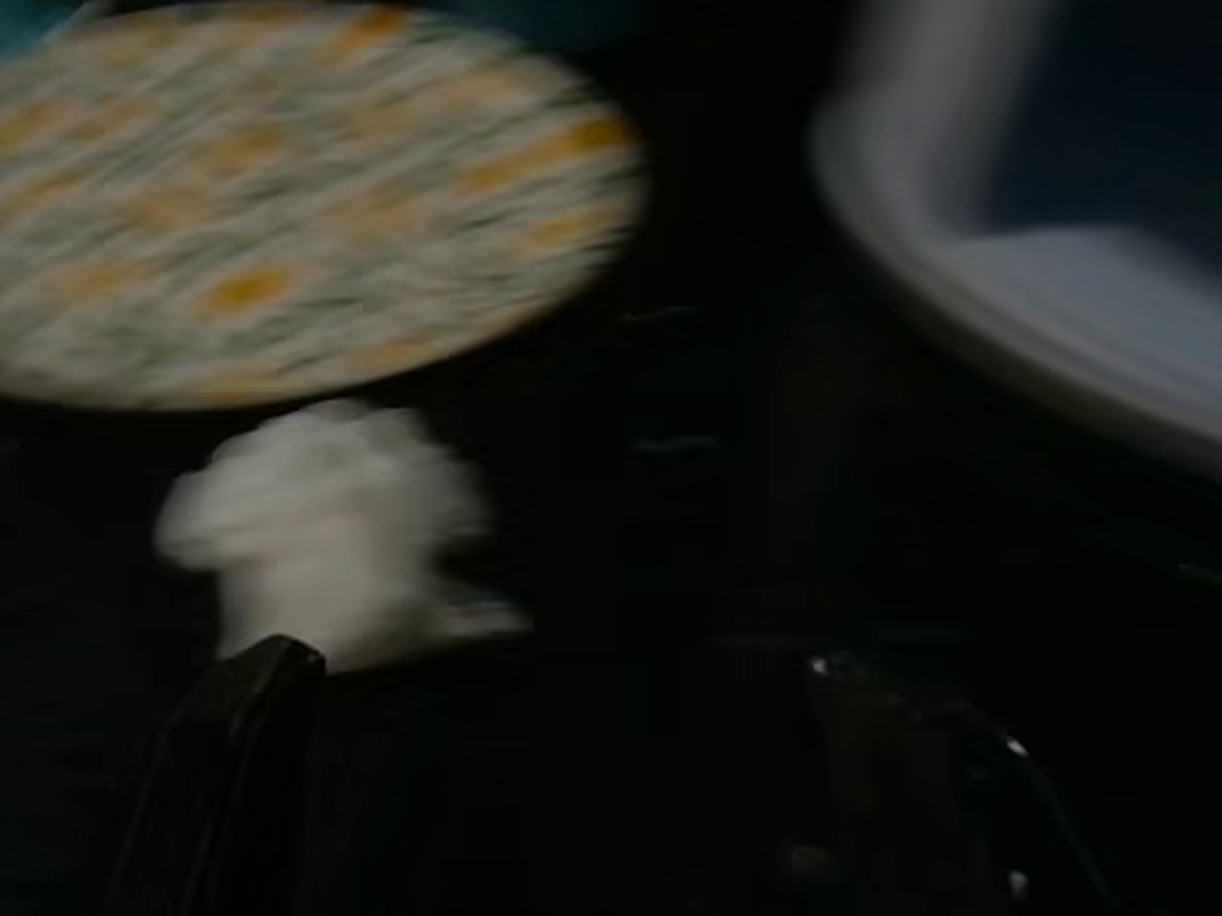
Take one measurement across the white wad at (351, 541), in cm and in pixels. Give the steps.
Physical span ≈ 5.3 cm
Edge pixels: (217, 588), (486, 494)
Span in the image = √((486 - 217)² + (588 - 494)²) = 285 px
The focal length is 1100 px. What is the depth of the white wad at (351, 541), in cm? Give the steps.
Depth = focal length · physical span / span in the image = 1100 · 5.3 / 285 = 20.5 cm
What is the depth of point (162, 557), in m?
0.201
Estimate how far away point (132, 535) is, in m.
0.206
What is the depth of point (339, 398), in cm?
22.9
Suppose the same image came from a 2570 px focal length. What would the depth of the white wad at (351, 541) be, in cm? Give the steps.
Depth = focal length · physical span / span in the image = 2570 · 5.3 / 285 = 47.8 cm
